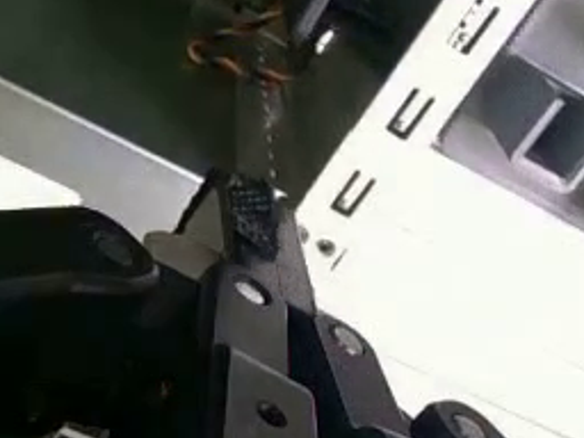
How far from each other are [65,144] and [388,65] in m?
0.077

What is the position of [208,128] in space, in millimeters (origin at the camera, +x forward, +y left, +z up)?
(246, 23, 24)

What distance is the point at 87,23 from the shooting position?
0.865 feet

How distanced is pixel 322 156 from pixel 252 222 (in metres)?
0.070

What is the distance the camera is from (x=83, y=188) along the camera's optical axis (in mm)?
217

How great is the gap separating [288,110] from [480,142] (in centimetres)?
13.9

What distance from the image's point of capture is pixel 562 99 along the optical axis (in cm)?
37.1

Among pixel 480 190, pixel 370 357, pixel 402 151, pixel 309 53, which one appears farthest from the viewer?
pixel 480 190

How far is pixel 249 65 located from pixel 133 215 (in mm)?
90

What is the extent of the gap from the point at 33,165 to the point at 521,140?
0.201m

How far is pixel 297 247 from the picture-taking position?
147 millimetres

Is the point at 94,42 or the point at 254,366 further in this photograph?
the point at 94,42

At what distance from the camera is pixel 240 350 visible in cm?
10.3

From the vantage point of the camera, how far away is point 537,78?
363 mm

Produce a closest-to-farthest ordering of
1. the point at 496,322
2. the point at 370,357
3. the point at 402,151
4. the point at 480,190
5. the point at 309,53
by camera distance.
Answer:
the point at 370,357 < the point at 402,151 < the point at 309,53 < the point at 480,190 < the point at 496,322

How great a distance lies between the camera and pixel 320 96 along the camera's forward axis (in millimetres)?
249

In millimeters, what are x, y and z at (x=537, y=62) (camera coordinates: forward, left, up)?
(372, -97, 62)

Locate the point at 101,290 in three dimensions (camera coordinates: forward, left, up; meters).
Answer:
(0.103, 0.022, -0.008)

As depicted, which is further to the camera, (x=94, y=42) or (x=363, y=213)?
(x=94, y=42)

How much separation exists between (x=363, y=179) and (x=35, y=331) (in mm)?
117

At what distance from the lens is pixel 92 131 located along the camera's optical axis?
21.1 cm

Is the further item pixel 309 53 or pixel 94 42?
pixel 309 53

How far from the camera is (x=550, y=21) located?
0.364m
